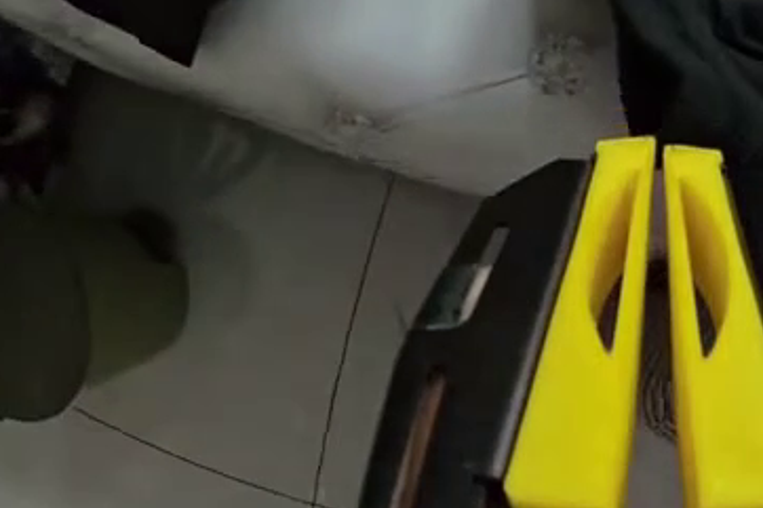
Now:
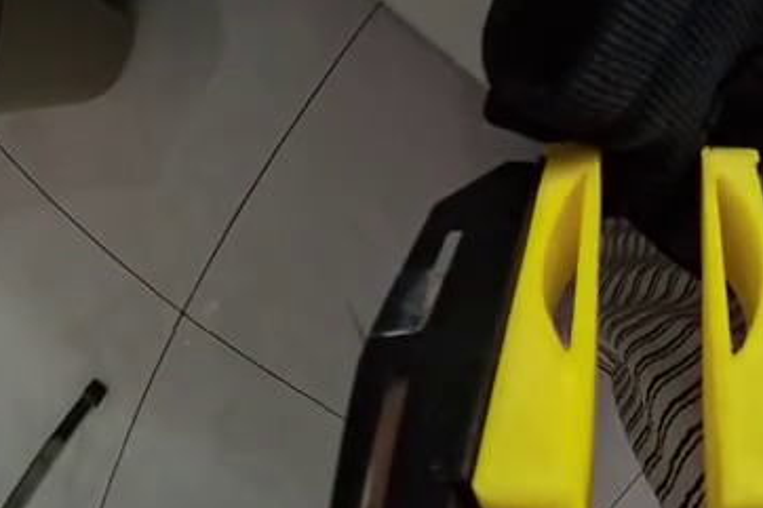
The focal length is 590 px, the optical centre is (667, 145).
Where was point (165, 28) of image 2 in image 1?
[209, 264]
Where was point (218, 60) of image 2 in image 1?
[266, 275]
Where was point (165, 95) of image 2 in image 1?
[230, 321]
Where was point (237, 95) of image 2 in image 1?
[294, 299]
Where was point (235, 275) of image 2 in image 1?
[345, 452]
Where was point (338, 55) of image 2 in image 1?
[369, 236]
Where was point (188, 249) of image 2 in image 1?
[296, 445]
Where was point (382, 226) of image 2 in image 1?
hidden
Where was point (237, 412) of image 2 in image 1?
out of view
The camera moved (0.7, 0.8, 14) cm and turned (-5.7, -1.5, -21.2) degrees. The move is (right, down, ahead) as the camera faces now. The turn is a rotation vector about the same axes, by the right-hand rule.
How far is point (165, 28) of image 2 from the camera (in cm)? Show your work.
Same point in image 1: (209, 264)
Lens distortion: too large to triangulate
Depth ≈ 72.2 cm
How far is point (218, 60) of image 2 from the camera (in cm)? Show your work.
Same point in image 1: (266, 275)
Lens distortion: too large to triangulate
Depth ≈ 76.1 cm
